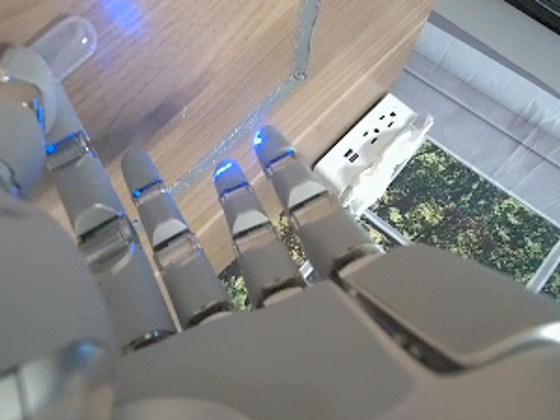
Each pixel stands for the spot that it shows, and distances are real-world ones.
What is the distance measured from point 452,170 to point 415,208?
69 millimetres

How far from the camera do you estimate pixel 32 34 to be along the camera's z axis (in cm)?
11.8

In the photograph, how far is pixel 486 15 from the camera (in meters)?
1.602

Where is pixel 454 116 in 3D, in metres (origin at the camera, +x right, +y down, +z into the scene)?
(0.214, -0.109, 0.585)

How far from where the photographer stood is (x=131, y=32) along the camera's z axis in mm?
150

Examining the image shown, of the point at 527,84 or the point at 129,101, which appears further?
the point at 527,84

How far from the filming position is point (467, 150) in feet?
1.930

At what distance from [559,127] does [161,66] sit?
529mm

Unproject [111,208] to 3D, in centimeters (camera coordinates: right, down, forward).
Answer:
(-5.1, 0.0, 11.7)

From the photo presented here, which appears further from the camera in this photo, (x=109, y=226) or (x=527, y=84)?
(x=527, y=84)

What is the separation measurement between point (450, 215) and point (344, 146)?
167mm

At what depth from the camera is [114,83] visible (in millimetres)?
159

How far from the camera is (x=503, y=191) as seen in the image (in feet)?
1.913

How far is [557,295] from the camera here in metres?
0.535

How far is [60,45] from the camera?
12.5cm

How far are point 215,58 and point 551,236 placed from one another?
0.509m

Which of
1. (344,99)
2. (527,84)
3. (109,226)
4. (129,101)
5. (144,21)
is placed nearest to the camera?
(109,226)

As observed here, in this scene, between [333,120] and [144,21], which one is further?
[333,120]

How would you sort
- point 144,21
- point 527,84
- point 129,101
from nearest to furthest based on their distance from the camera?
point 144,21
point 129,101
point 527,84

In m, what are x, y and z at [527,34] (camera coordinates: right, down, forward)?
(0.796, -0.535, 1.580)

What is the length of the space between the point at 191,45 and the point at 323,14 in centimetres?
11.7

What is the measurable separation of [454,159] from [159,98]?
48.9 cm

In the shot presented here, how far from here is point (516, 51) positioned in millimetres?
1559
